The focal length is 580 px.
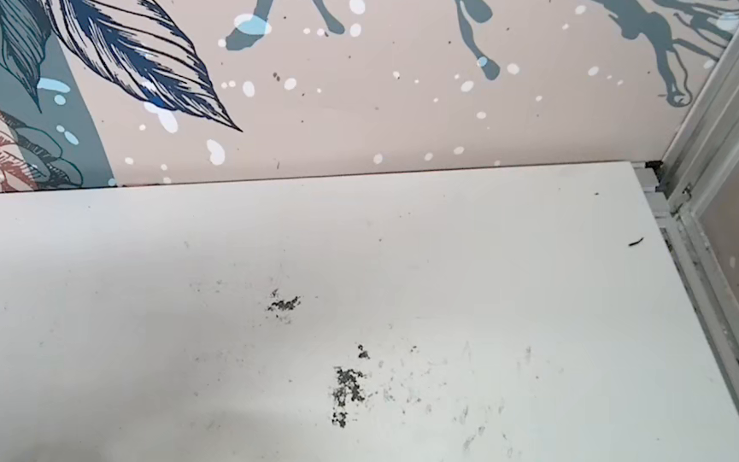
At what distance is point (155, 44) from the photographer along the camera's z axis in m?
0.487

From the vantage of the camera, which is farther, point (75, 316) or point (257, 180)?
point (257, 180)

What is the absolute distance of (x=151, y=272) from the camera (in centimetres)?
50.5

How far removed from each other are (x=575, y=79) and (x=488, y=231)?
0.144 m

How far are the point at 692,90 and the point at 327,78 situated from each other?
32.1 centimetres

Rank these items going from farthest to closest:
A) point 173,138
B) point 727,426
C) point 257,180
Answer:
point 257,180, point 173,138, point 727,426

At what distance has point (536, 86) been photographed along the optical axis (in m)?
0.555

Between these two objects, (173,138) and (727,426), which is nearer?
(727,426)

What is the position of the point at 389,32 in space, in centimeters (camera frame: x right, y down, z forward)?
(1.1, -15.4, 50.3)

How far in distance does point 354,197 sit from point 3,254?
0.345 meters

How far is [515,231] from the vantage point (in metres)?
0.550

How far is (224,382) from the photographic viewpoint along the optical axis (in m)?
0.447

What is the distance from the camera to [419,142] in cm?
58.9

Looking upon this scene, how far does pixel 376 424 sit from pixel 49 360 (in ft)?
0.909

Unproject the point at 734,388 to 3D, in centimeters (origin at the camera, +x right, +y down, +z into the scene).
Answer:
(27.2, 11.5, 48.4)

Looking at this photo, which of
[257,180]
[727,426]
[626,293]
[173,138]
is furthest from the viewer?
[257,180]

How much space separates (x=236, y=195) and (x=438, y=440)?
0.289 meters

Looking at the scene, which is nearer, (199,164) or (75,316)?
(75,316)

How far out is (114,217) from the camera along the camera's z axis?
0.543 m

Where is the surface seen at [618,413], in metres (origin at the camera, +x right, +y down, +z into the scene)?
(0.178, 0.128, 0.453)

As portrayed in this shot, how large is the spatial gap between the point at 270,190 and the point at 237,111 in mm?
78

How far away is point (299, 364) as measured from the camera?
1.512 feet

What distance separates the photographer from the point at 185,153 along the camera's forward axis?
0.568 meters
